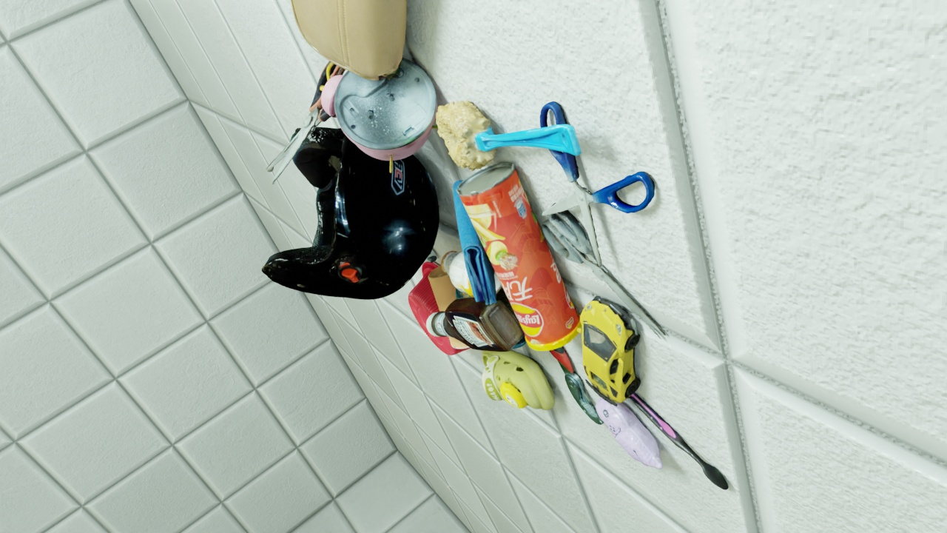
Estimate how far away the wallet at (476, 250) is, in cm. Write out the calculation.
Edges: (456, 181), (488, 304)
Physical span across the view ≈ 15.9 cm
Span in the image = √((488 − 456)² + (304 − 181)²) = 127 px
Focal length ≈ 680 px
Distance = focal length × physical span ÷ span in the image = 680 × 15.9 ÷ 127 = 85.1 cm
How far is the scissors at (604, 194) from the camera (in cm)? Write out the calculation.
Edges: (541, 110), (654, 198)
Physical span across the view ≈ 13.3 cm
Span in the image = √((654 − 541)² + (198 − 110)²) = 143 px
Distance = focal length × physical span ÷ span in the image = 680 × 13.3 ÷ 143 = 63.2 cm
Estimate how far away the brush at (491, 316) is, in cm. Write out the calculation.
Edges: (448, 309), (525, 344)
Physical span across the view ≈ 12.3 cm
Span in the image = √((525 − 448)² + (344 − 309)²) = 85 px
Distance = focal length × physical span ÷ span in the image = 680 × 12.3 ÷ 85 = 98.4 cm
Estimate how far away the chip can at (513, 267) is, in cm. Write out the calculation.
Edges: (482, 169), (558, 348)
Physical span across the view ≈ 22.2 cm
Span in the image = √((558 − 482)² + (348 − 169)²) = 194 px
Distance = focal length × physical span ÷ span in the image = 680 × 22.2 ÷ 194 = 77.8 cm
